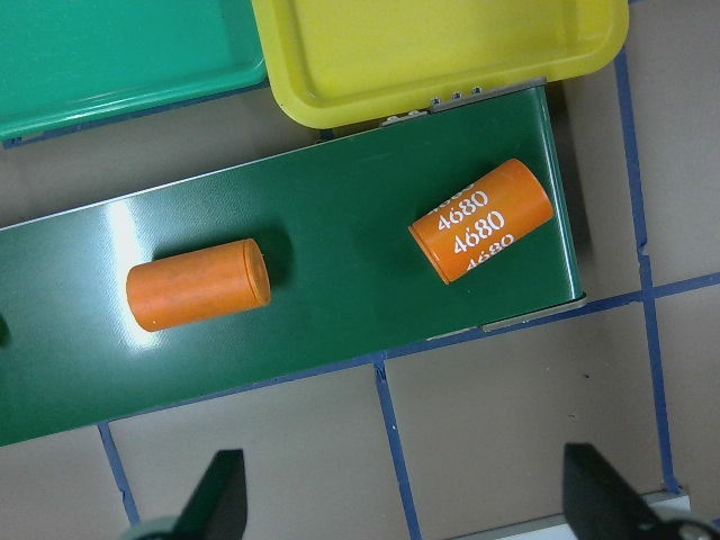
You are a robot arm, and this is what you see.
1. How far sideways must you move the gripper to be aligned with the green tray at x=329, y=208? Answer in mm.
Left: 35 millimeters.
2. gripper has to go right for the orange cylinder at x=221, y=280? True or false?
False.
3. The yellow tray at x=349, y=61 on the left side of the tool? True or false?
True.
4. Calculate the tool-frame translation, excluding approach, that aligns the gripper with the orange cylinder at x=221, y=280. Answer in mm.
Left: 103 millimeters / up: 31 millimeters.
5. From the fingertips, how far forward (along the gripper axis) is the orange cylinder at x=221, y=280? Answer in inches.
~7.1 inches.
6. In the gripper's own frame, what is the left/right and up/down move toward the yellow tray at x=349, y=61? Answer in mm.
Left: 23 millimeters / up: 191 millimeters.
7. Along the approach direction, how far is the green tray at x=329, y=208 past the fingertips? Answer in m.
~0.209 meters.
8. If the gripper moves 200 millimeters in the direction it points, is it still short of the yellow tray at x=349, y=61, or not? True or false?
True.
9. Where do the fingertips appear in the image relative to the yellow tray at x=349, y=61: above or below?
Below.
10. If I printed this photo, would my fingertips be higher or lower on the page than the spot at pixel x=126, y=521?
Higher.
